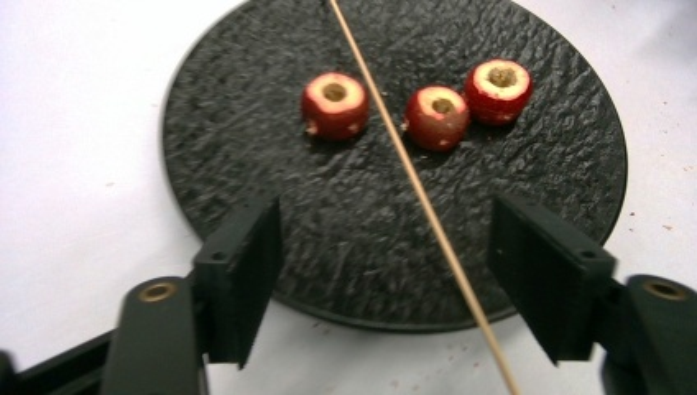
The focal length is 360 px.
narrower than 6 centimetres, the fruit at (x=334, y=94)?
yes
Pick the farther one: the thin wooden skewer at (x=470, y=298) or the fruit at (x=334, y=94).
fruit
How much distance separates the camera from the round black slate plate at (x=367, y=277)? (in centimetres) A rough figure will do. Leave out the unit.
13
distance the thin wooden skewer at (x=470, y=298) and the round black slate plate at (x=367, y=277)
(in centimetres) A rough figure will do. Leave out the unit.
4
